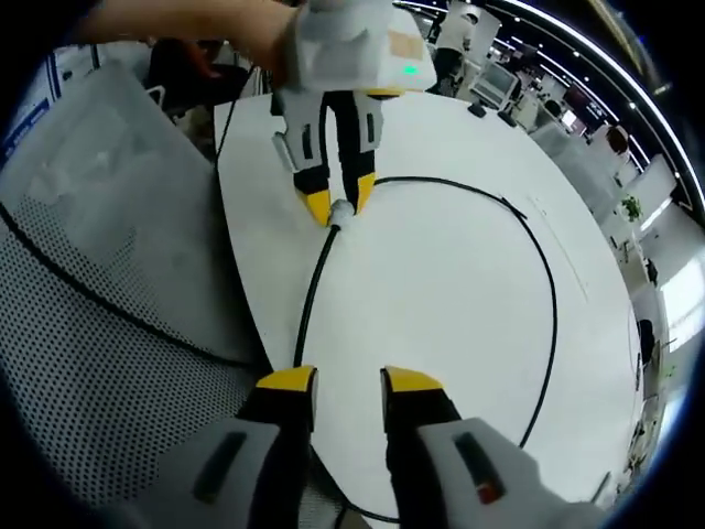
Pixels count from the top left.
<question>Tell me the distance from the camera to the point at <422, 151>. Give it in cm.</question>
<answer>37.0</answer>
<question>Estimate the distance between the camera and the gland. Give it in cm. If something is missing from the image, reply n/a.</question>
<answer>20.0</answer>
